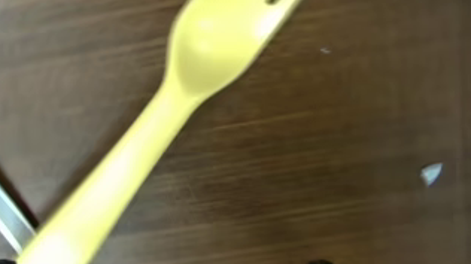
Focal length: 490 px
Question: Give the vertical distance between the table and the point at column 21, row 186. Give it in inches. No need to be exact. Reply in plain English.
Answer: It's 0 inches up.

